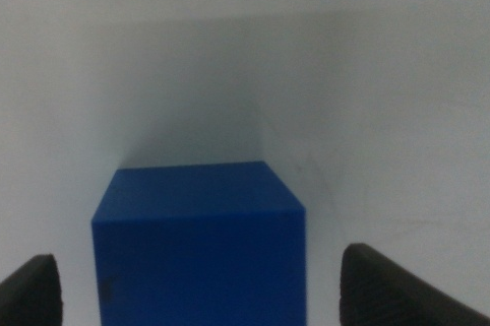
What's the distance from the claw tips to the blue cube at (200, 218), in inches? 0.9in
